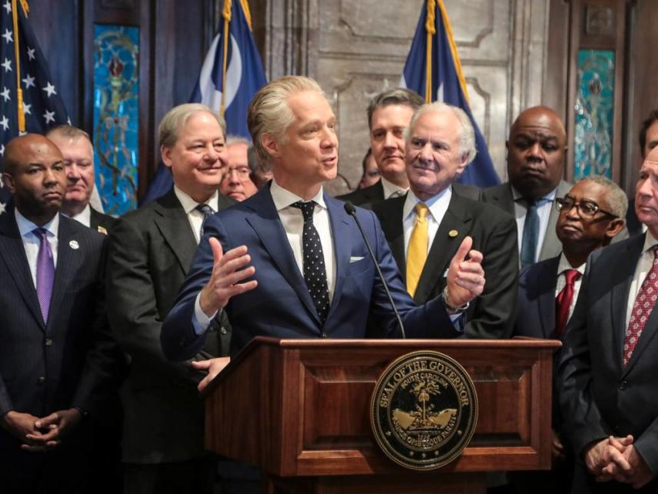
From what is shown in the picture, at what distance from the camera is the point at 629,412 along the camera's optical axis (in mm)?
3202

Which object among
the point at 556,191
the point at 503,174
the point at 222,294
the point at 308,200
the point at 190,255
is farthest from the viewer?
the point at 503,174

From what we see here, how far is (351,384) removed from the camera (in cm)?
235

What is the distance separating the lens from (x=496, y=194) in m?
4.48

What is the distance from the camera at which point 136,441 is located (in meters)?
3.55

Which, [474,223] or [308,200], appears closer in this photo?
[308,200]

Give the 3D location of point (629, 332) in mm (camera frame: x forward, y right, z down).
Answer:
(3278, 930, 264)

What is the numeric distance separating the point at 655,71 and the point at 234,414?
460cm

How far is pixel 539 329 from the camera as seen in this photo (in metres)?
3.81

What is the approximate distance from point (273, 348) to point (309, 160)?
687mm

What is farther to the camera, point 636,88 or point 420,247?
point 636,88

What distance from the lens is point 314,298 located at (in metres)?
2.80

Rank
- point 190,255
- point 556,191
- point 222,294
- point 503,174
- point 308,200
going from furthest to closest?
point 503,174 > point 556,191 > point 190,255 > point 308,200 > point 222,294

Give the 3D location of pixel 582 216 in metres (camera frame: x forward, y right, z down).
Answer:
(3.93, 0.94, -0.11)

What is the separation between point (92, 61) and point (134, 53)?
9.1 inches

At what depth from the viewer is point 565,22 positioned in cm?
626

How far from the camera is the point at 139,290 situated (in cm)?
353

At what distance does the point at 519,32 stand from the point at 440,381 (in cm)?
395

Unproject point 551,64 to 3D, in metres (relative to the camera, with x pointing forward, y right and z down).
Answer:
(6.23, 1.31, -1.07)

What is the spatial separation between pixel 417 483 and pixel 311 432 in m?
0.28

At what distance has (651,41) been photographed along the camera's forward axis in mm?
6320

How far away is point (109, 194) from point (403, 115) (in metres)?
2.16
